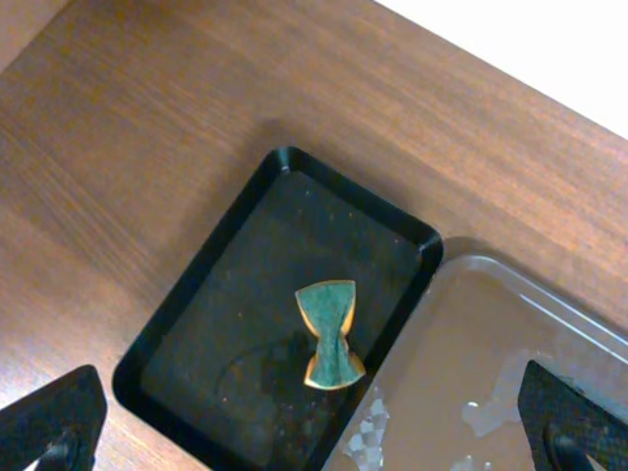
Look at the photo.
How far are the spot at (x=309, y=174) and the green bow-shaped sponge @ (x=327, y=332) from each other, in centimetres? Estimated: 16.1 centimetres.
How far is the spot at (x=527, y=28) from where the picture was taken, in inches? 16.4 inches or so.
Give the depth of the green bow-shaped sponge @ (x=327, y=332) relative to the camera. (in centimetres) The green bow-shaped sponge @ (x=327, y=332) sits about 37.2 centimetres away.
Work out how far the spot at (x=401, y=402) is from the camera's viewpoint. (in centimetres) About 38.6 centimetres.
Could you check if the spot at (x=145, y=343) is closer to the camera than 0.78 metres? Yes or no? yes
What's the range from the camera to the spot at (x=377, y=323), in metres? 0.402 metres or so.
